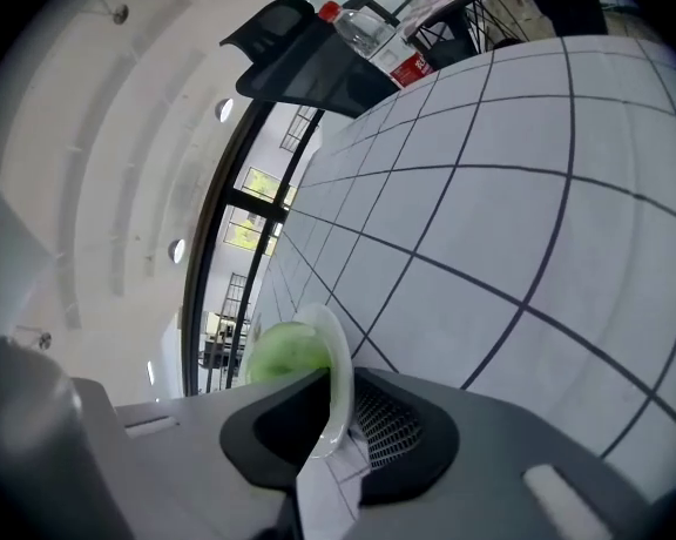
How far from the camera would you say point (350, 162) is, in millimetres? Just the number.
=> 245
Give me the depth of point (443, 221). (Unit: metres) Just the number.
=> 0.098
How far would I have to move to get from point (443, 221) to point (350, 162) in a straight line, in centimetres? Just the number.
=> 20.2
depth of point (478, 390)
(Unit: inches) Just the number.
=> 2.2
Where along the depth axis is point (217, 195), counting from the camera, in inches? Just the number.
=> 19.5
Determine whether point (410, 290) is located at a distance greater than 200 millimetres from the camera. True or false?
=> False.
